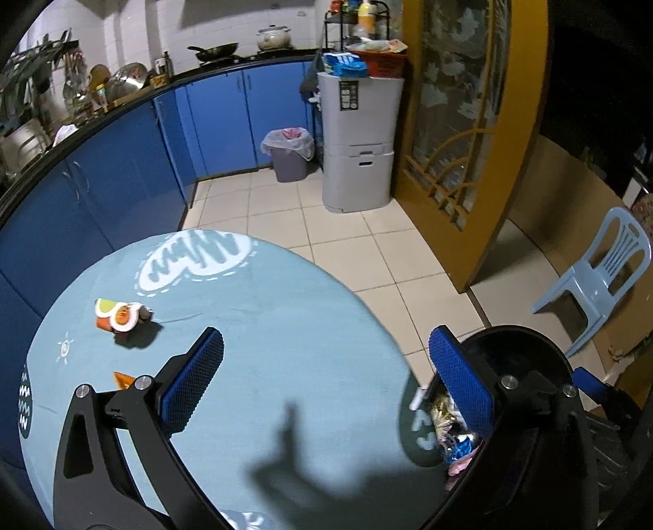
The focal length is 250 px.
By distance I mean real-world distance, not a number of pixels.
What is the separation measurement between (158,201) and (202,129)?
66.0cm

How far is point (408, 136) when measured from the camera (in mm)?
1036

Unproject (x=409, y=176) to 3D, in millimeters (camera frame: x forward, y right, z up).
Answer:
(1146, 410, 425)

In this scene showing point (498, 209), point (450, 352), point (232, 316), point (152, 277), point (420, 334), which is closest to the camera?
point (450, 352)

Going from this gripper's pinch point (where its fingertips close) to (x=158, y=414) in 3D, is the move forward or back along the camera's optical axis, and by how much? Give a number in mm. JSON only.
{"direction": "back", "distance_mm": 77}

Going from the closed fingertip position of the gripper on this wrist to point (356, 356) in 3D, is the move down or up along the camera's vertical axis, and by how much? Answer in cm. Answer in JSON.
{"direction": "down", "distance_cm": 4.3}

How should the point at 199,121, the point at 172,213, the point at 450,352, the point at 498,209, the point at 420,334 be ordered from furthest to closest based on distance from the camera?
1. the point at 199,121
2. the point at 172,213
3. the point at 420,334
4. the point at 498,209
5. the point at 450,352

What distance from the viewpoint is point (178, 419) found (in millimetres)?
61

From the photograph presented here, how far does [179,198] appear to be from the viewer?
124.5 centimetres

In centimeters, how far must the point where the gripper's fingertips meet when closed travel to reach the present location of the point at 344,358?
7.9

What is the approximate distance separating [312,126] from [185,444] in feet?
5.540

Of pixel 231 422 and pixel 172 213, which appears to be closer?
pixel 231 422

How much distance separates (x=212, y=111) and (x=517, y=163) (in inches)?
62.40

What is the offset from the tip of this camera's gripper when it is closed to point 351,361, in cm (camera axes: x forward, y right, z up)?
(6.2, 2.1, -4.6)

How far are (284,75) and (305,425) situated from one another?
1624 mm

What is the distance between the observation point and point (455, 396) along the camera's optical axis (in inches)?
3.05

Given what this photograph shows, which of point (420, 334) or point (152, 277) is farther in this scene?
point (420, 334)

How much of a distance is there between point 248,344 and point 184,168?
153.2 centimetres

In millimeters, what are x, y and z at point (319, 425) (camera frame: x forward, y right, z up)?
(157, -5, -120)

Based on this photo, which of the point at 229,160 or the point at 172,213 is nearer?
the point at 172,213

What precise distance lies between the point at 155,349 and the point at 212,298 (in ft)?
0.269

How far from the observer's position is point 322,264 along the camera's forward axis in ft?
3.438

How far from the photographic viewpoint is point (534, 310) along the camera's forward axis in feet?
2.529

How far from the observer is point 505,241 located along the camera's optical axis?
107.5 cm

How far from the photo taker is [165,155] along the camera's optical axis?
3.450 ft

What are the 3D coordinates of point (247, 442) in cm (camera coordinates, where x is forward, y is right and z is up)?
(14.5, -5.8, -13.5)

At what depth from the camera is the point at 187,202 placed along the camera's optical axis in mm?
1351
